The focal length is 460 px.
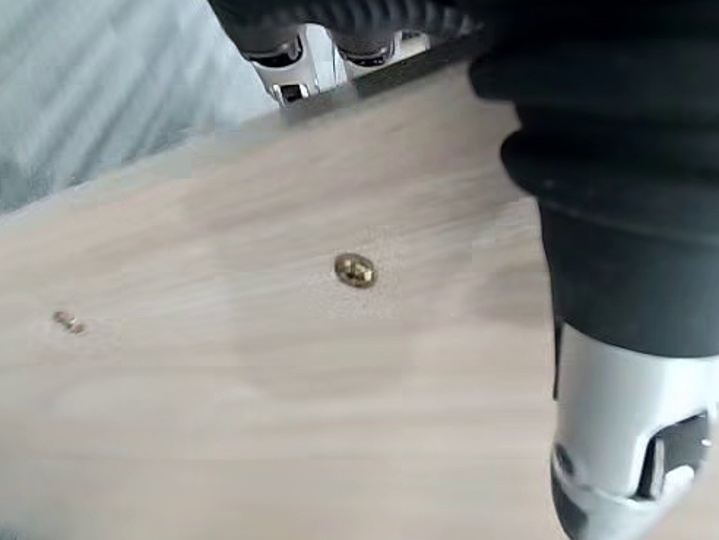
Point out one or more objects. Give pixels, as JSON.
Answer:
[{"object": "brass screw", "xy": [354, 271]}]

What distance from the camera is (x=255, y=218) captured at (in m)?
0.112

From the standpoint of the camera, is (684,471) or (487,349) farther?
(487,349)

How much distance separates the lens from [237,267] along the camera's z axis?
12.5 centimetres

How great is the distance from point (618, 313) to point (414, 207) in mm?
47

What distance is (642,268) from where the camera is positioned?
0.056m

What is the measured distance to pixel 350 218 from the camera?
0.104m

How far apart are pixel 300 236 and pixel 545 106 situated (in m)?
0.067

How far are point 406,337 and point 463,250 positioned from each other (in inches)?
1.50

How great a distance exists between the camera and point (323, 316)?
0.131 metres

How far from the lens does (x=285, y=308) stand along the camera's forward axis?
0.435ft

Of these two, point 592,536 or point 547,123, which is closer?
point 547,123

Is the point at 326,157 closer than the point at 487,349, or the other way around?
the point at 326,157

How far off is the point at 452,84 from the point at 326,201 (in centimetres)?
3.7

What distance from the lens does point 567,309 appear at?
0.228ft

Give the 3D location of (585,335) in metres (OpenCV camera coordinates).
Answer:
(0.035, 0.010, 0.068)

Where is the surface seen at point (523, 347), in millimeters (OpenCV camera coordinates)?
(43, 20, 115)

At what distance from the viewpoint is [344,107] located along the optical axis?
0.294 ft
